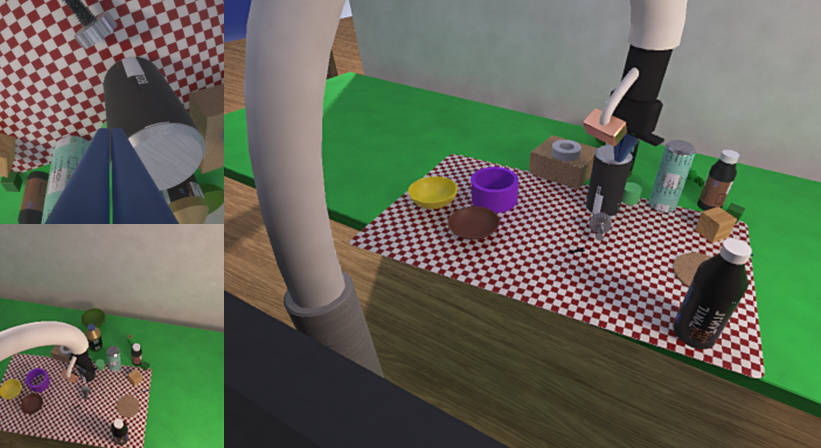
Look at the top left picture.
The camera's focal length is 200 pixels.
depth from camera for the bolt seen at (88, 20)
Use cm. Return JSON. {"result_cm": 16.2}
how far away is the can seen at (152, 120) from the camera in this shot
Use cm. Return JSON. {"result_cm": 11.6}
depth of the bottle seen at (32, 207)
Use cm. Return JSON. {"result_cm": 24.6}
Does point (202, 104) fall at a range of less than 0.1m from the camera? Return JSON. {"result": false}
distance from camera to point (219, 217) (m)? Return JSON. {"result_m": 0.420}
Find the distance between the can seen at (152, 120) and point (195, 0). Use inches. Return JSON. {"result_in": 5.9}
